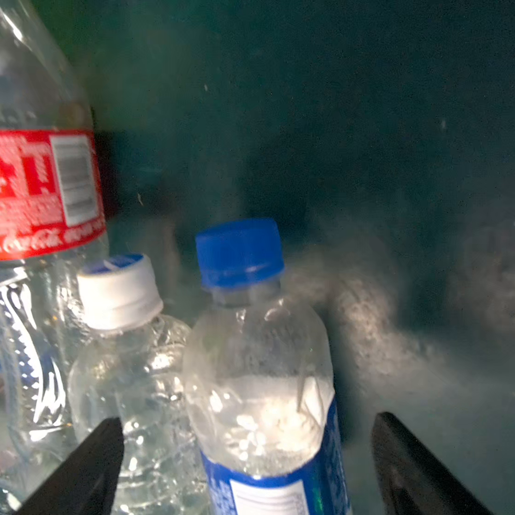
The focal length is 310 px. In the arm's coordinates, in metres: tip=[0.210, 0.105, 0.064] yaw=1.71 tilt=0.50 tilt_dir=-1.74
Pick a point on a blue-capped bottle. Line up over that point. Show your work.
Blue-capped bottle: pixel (258, 374)
Spot straight below the gripper: (238, 424)
Offset right in the image ~ 0.004 m
Offset up in the image ~ 0.014 m
Image right, in the arm's axes = (cos(yaw), sin(yaw)) = (cos(1.71), sin(1.71)) = (-0.139, 0.990)
Image up, in the arm's axes = (-sin(yaw), cos(yaw)) = (-0.990, -0.139)
Move = offset right * image right + offset up * image up = 0.004 * (-0.139, 0.990) + 0.014 * (-0.990, -0.139) = (-0.014, 0.002) m
New position = tip + move = (0.210, 0.105) + (-0.014, 0.002) = (0.196, 0.107) m
Distance to move = sqrt((-0.014)**2 + 0.002**2) = 0.014 m
Already lined up (within 0.02 m)? 0.014 < 0.02, so yes
